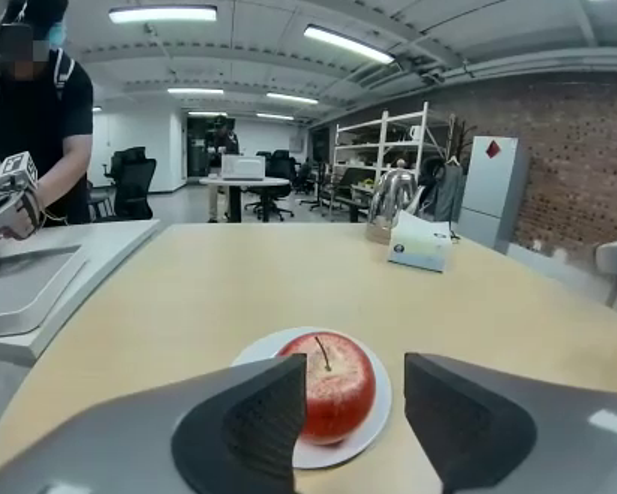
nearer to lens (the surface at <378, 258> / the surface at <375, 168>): the surface at <378, 258>
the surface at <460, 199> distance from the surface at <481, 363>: 277.1 cm
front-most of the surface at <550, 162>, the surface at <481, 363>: the surface at <481, 363>
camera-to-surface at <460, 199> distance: 232.3 cm
